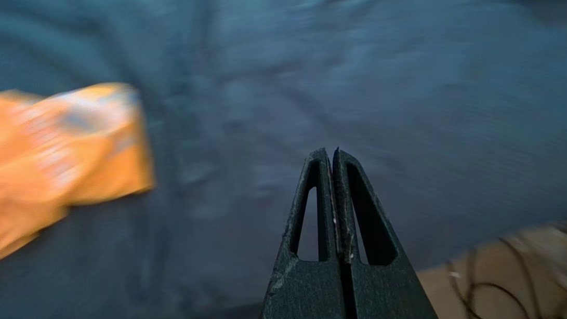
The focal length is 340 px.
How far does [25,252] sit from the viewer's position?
371 mm

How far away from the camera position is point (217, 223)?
36.2 centimetres

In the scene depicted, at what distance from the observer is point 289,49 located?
490mm

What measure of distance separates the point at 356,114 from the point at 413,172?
105mm

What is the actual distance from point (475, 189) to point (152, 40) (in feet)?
1.577

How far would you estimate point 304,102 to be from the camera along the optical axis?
1.467 feet

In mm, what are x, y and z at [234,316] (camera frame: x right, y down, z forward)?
(-50, 163, 344)

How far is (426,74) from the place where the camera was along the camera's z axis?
455 millimetres

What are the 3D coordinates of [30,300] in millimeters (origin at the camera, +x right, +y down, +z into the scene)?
(-262, 146, 355)

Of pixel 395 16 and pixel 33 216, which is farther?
pixel 395 16

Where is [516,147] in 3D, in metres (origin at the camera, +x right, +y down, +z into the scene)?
(0.290, -0.015, 0.401)

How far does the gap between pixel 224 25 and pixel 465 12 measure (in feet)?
1.185

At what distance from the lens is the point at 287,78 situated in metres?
0.468

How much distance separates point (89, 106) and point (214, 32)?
20.6 centimetres

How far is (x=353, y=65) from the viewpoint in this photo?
0.469 m

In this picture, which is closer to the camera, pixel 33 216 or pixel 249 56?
pixel 33 216

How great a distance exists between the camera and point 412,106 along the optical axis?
0.437 m

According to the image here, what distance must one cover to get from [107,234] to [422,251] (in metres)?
0.347

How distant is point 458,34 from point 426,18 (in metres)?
0.052

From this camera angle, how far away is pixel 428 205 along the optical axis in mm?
383
